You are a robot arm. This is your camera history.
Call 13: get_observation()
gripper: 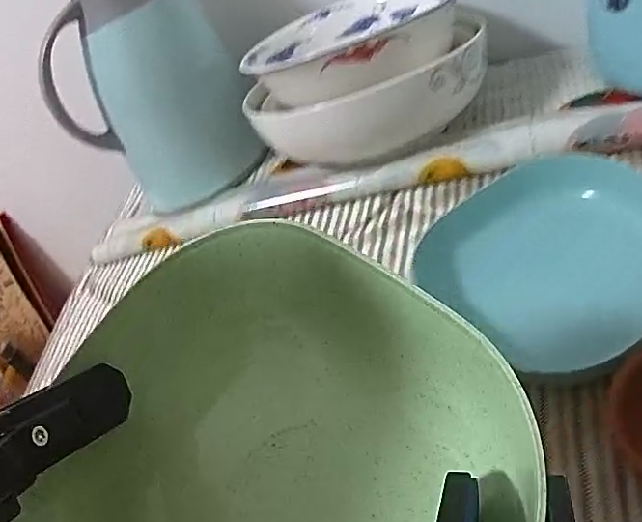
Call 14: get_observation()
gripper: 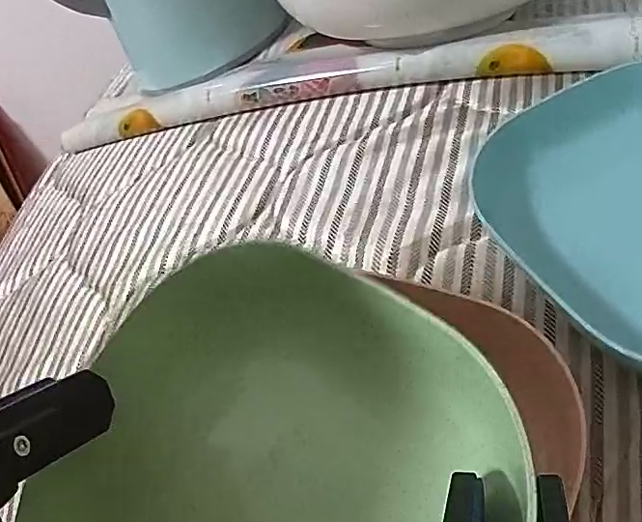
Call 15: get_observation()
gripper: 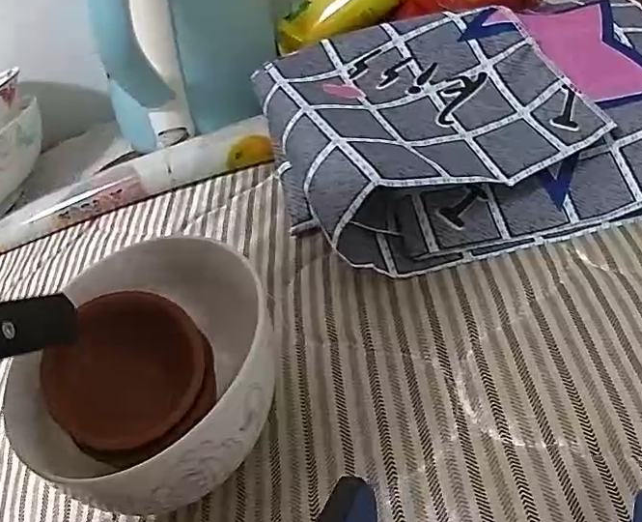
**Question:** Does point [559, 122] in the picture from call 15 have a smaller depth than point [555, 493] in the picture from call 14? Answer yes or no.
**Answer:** No

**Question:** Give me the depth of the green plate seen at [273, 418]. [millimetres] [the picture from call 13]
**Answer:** 165

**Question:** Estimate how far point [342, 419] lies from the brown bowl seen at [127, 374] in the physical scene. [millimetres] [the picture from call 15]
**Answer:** 93

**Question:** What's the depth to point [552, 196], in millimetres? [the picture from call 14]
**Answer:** 219

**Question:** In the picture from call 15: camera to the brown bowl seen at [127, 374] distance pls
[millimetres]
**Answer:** 234

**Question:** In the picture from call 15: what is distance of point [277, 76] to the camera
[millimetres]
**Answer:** 358

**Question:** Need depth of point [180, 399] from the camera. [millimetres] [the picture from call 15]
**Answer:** 225

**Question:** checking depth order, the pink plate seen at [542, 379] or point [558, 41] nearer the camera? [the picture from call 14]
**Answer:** pink plate seen at [542, 379]

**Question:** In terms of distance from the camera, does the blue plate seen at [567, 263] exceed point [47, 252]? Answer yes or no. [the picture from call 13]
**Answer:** No

